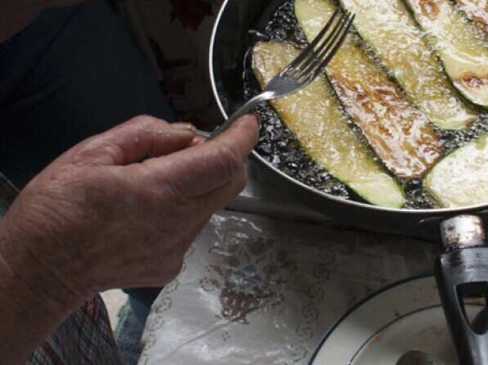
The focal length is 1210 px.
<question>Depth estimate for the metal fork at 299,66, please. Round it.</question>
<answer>76 cm</answer>
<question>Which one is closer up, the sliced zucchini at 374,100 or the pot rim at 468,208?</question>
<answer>the pot rim</answer>
